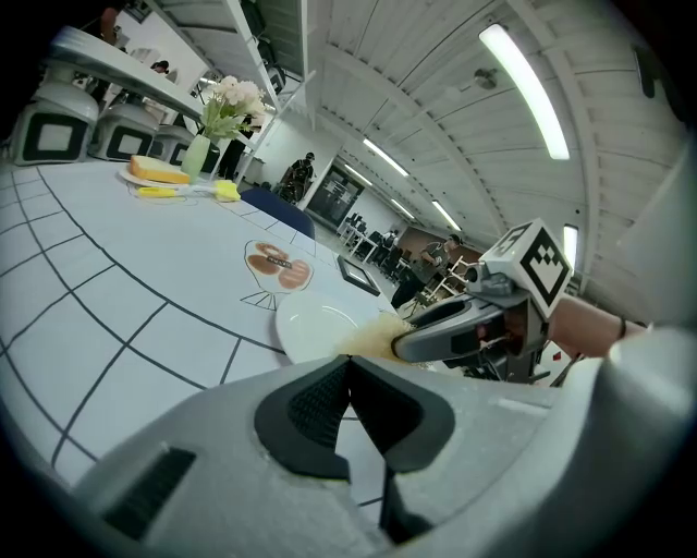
distance from camera to the plate located at (314, 326)?
19.0cm
Which is closest to the camera between the scrubber located at (373, 339) and the point at (499, 235)?
the scrubber located at (373, 339)
Estimate how far from the lens the point at (251, 177) is.
386.3cm
How far does the point at (333, 278) lie from the point of view of this shot?
36.8cm
distance from camera to the point at (380, 327)?
15.9cm
